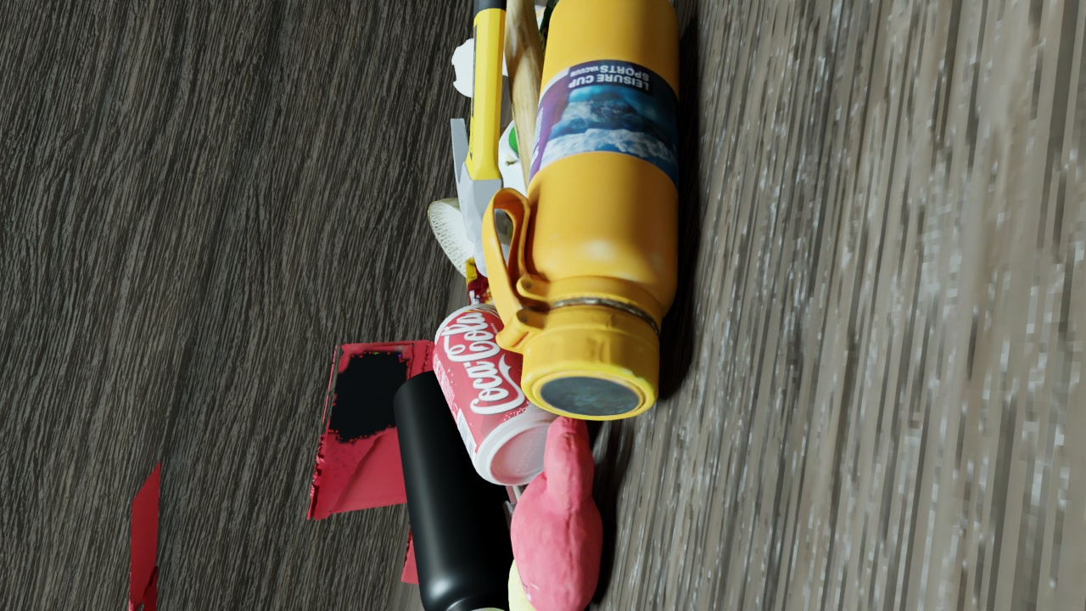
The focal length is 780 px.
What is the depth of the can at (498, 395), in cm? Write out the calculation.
Edge pixels: (446, 317), (536, 477)
Real span ≈ 11.0 cm
Apparent span = √((536 − 446)² + (477 − 317)²) = 184 px
Distance = focal length × real span / apparent span = 780 × 11.0 / 184 = 46.6 cm
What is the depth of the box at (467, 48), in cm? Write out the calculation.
Edge pixels: (451, 62), (545, 8)
Real span ≈ 13.4 cm
Apparent span = √((545 − 451)² + (62 − 8)²) = 108 px
Distance = focal length × real span / apparent span = 780 × 13.4 / 108 = 96.8 cm
